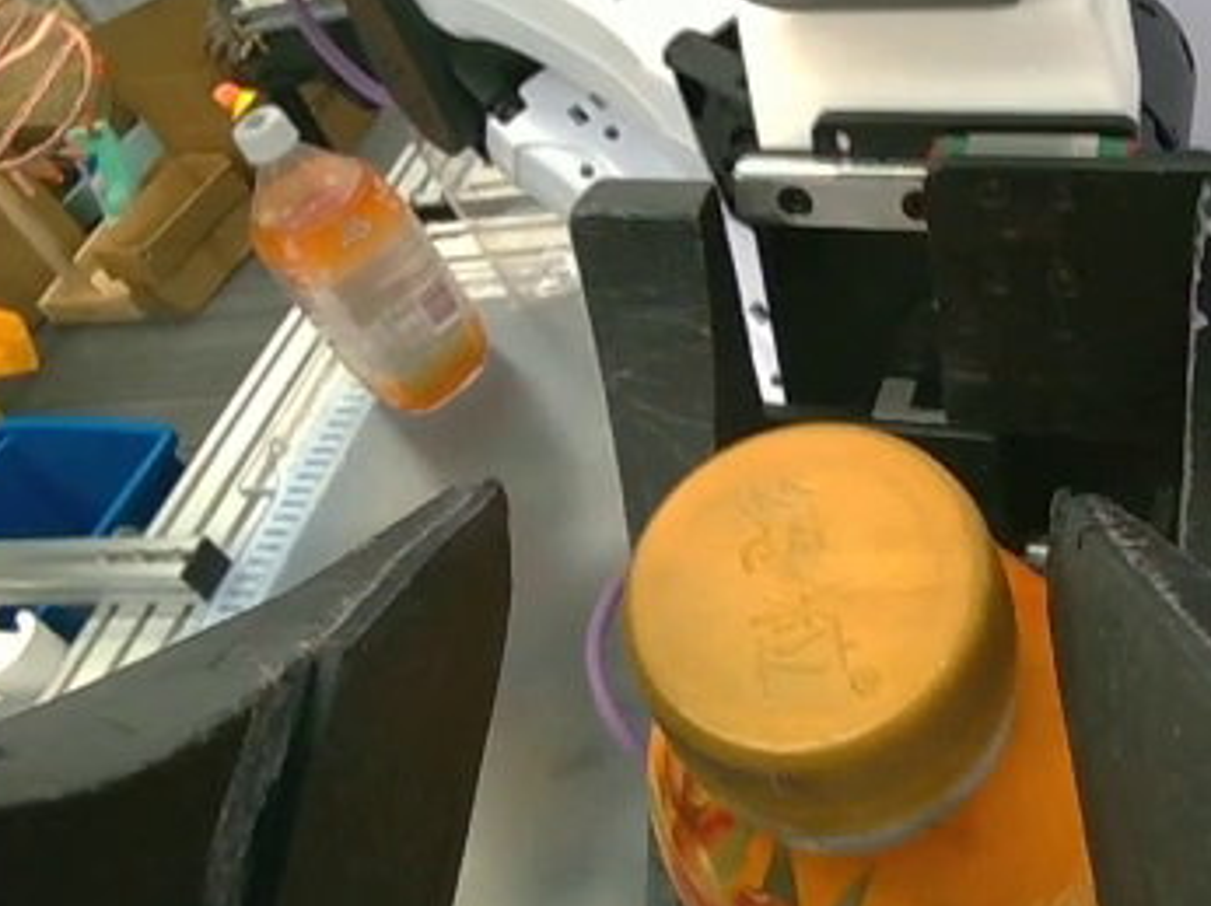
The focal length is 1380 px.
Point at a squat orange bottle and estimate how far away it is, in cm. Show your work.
Pixel: (344, 239)
Endpoints: (245, 116), (458, 389)
Apparent span = sqrt((458 - 245)**2 + (389 - 116)**2) = 346 px
Physical span ~ 20.2 cm
Distance = focal length * physical span / apparent span = 1380 * 20.2 / 346 = 80.6 cm
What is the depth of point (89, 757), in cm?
7.3
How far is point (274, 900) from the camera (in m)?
0.083
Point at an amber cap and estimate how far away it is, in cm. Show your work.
Pixel: (817, 589)
Endpoints: (748, 443), (902, 826)
Apparent span = sqrt((902 - 748)**2 + (826 - 443)**2) = 413 px
Physical span ~ 4.3 cm
Distance = focal length * physical span / apparent span = 1380 * 4.3 / 413 = 14.4 cm
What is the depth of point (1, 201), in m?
2.605
